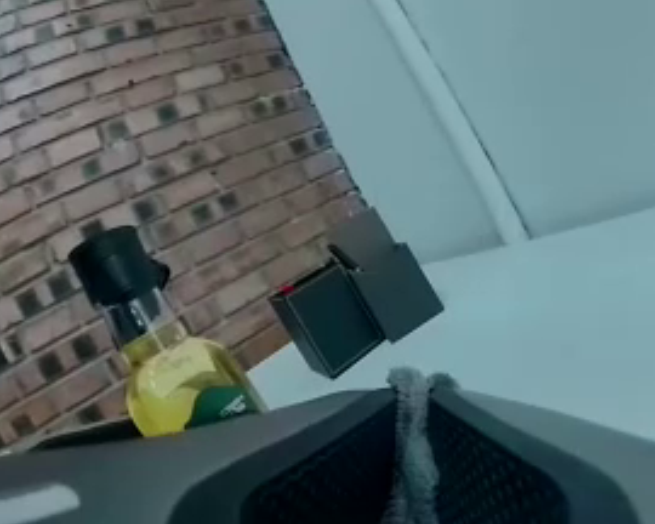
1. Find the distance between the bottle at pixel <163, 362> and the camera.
~0.153 meters
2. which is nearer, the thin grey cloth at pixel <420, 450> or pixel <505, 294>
The thin grey cloth at pixel <420, 450>
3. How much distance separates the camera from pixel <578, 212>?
~0.421 meters
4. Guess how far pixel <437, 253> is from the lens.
~0.737 meters
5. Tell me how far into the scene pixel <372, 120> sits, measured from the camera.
~0.699 meters
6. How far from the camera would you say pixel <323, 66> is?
~0.751 meters
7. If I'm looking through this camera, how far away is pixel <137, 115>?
~0.722 meters
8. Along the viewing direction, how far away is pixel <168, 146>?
~0.742 meters
